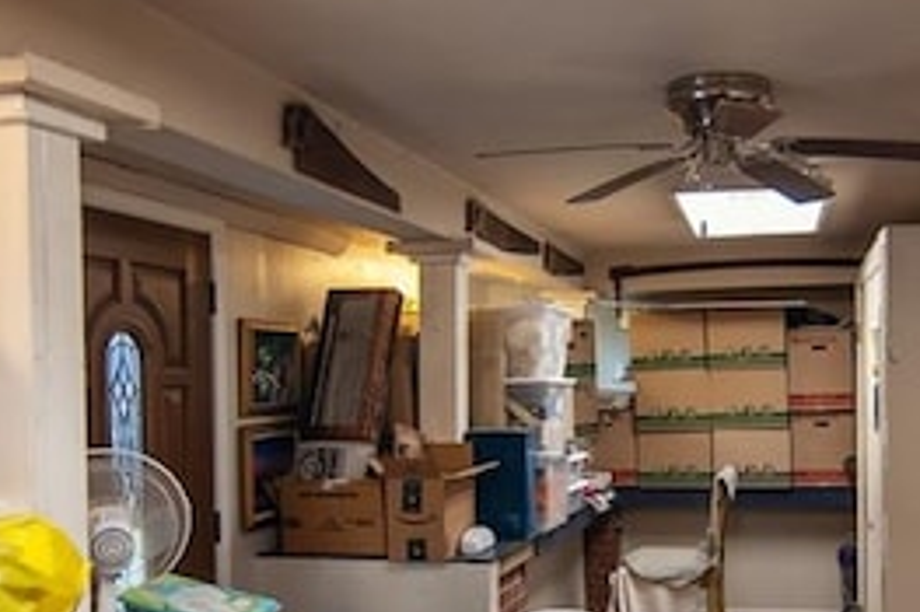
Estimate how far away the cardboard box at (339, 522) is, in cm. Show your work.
Opposite edges: (278, 517), (387, 517)
Real span ≈ 38.4 cm
Apparent span = 387 - 278 = 109 px
Focal length ≈ 1020 px
Depth = focal length × real span / apparent span = 1020 × 38.4 / 109 = 359.3 cm
